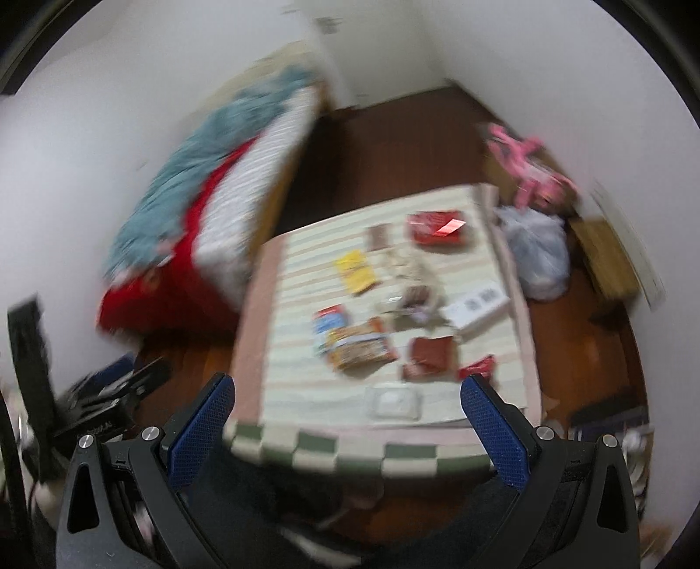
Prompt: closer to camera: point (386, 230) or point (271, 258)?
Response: Point (386, 230)

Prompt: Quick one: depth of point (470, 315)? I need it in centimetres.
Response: ~40.2 centimeters

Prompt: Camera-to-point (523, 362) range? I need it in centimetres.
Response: ~35.9 centimeters

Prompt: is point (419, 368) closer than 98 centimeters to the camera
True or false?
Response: True

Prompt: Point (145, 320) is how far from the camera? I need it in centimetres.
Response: ~117.0 centimeters

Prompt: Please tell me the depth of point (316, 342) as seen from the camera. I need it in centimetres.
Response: ~49.5 centimeters

